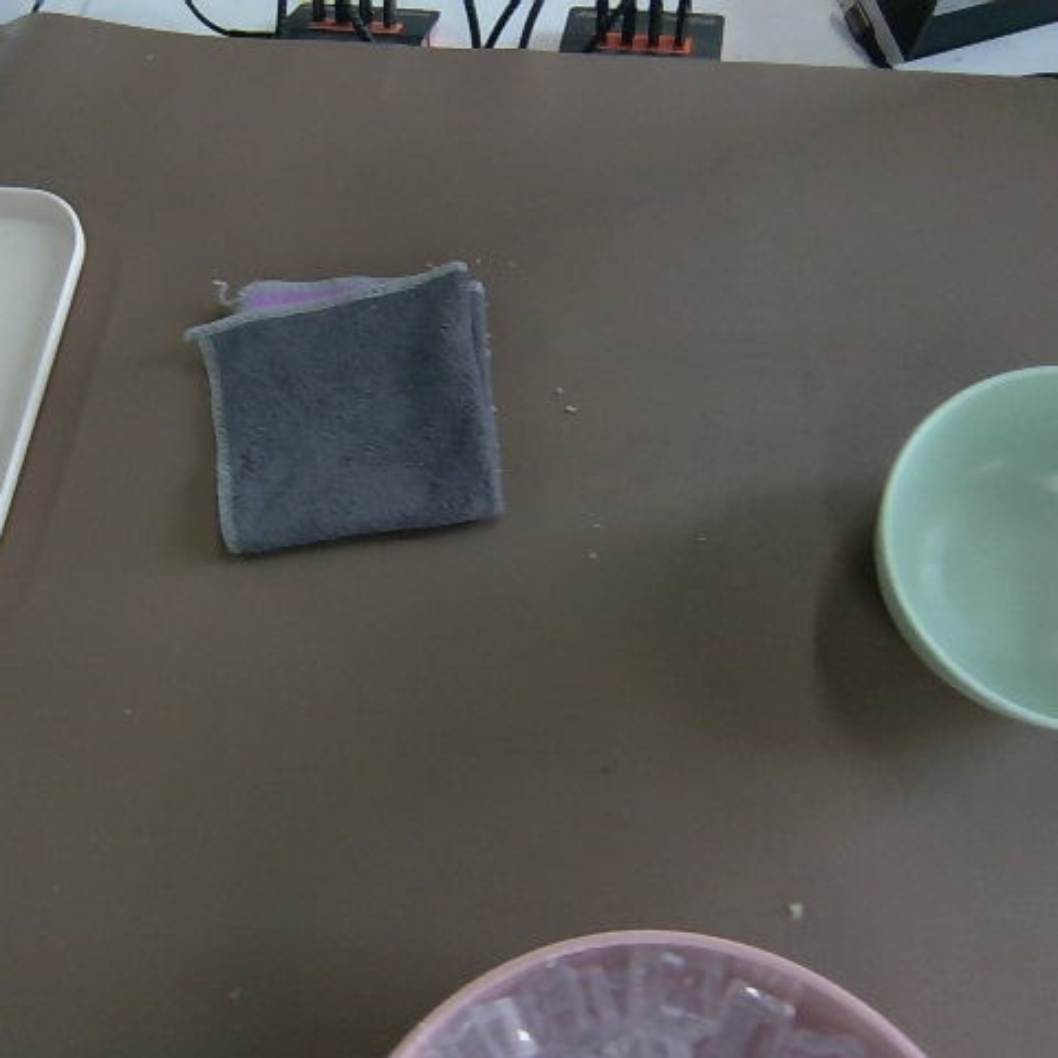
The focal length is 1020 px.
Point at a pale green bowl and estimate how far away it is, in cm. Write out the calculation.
Location: (995, 508)
Edge pixels: (992, 378), (992, 708)
Span in pixels = 708 - 378 = 330 px
Physical span ≈ 12.1 cm
Distance = focal length × physical span / span in pixels = 1020 × 12.1 / 330 = 37.4 cm
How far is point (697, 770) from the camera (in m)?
0.401
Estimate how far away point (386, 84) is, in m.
0.515
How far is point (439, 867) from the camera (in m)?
0.402
